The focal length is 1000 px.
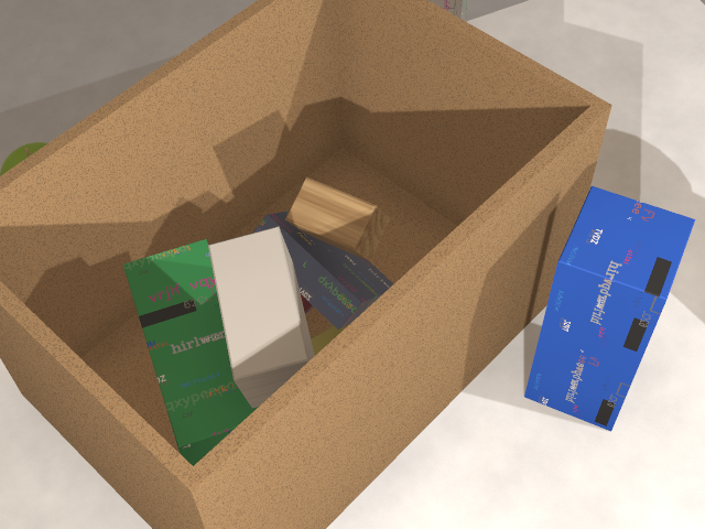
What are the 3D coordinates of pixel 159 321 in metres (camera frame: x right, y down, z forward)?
(-0.135, 0.040, 0.698)

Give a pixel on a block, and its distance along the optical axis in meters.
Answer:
(260, 312), 0.619 meters

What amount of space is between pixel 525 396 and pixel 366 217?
21.0 centimetres

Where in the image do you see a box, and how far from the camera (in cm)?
[329, 273], 72.6 cm

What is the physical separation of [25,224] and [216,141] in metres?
0.177

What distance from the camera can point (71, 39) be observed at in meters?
1.982

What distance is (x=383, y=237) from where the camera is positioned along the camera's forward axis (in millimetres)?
894

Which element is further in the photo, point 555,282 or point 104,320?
point 104,320

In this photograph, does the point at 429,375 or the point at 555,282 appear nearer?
the point at 555,282

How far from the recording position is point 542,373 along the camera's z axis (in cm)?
76.1

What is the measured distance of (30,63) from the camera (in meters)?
1.944

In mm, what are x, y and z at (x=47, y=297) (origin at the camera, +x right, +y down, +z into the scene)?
(-229, 24, 749)

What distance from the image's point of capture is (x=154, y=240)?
0.812 m

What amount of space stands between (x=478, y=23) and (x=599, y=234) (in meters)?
0.462

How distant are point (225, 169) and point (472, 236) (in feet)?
0.920

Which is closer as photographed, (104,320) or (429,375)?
(429,375)

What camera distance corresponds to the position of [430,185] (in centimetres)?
89.0

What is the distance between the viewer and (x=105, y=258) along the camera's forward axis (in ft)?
2.544

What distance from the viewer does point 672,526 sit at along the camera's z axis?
0.737 m
